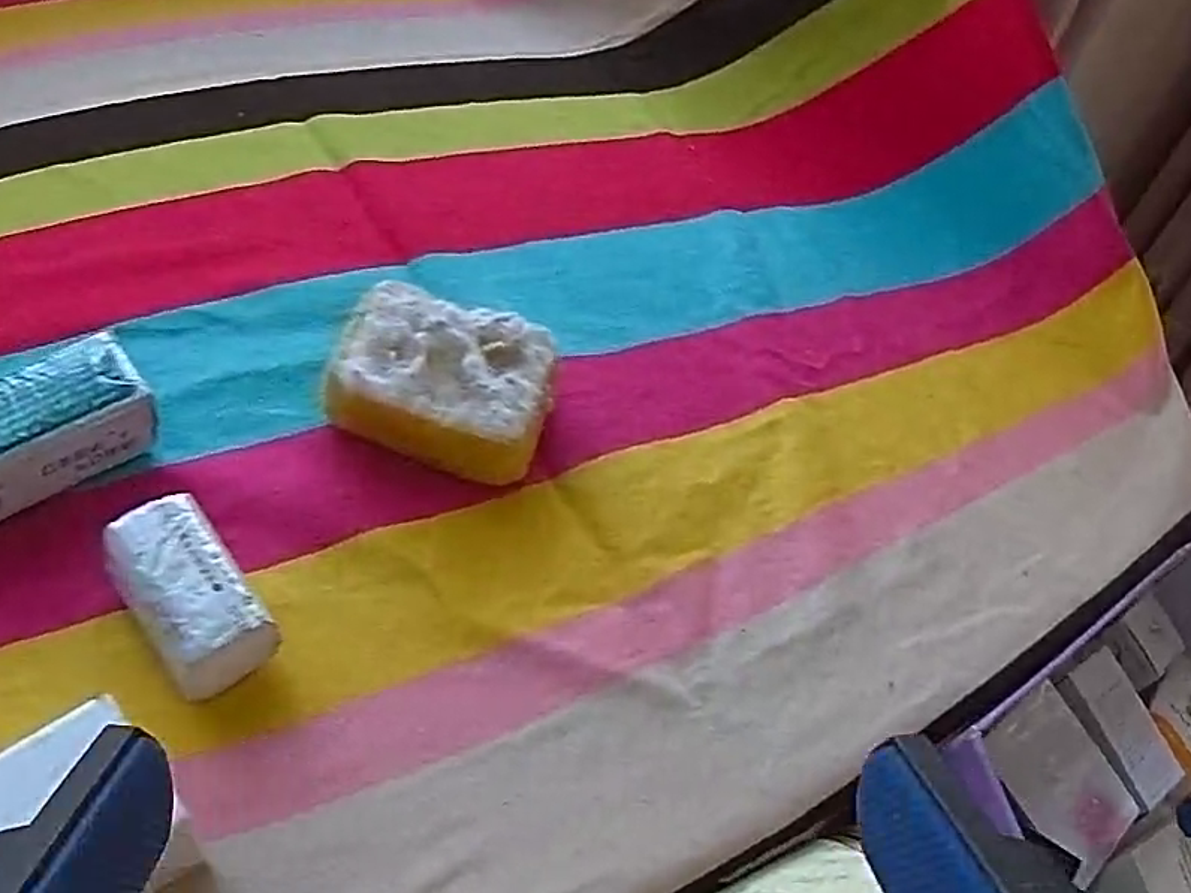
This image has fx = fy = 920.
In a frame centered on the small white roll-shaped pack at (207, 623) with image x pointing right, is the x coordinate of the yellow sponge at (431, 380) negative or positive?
positive
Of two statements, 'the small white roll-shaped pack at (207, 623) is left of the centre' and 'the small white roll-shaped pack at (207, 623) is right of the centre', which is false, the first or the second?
the second
